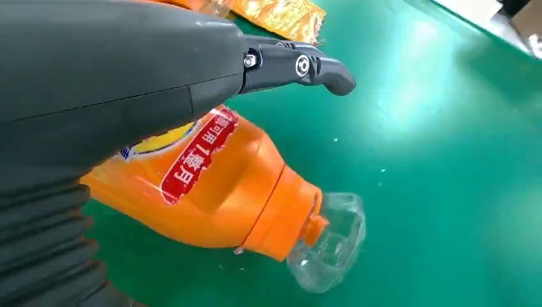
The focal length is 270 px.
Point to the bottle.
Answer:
(218, 192)

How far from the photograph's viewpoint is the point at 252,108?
0.713 ft

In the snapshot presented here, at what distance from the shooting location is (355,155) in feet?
0.742

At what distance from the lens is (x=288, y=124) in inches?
8.64
